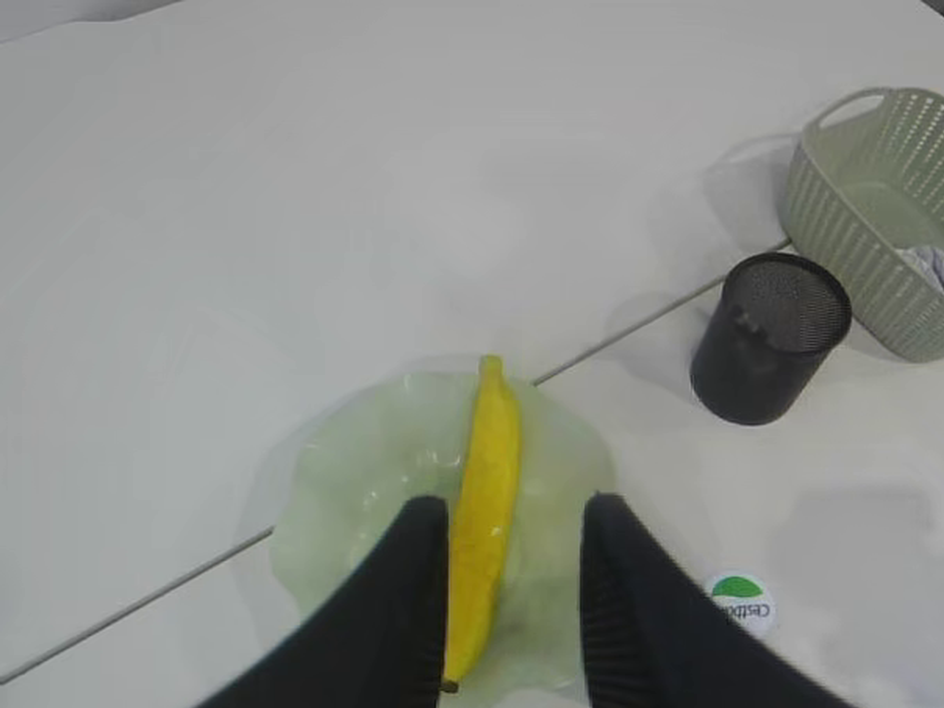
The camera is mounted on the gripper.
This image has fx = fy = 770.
fingertip distance (the yellow banana @ (480, 527)) (cm) = 37.9
fingertip-to-pale green plate @ (391, 446) distance (cm) = 41.8
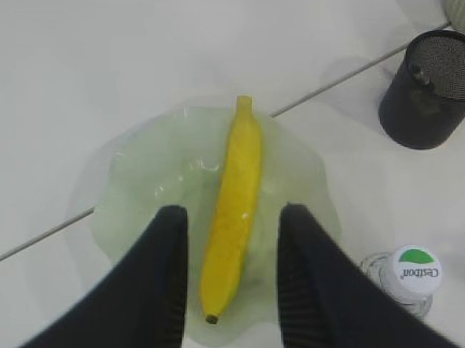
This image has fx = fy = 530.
fingertip distance (the pale green plate @ (169, 164)) (cm) = 41.9
fingertip-to-yellow banana @ (238, 197) distance (cm) = 38.4
